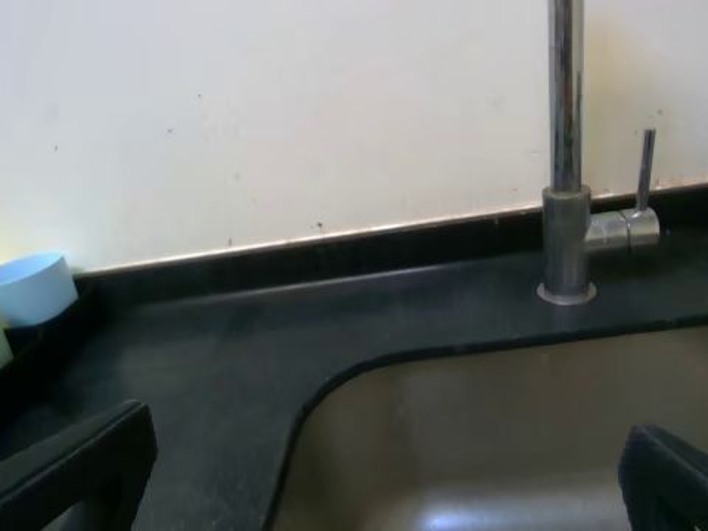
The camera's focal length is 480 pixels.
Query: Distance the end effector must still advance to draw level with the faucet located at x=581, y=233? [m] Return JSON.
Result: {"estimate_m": 0.288}
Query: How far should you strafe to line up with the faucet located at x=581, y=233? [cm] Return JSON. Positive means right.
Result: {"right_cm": 15.0}
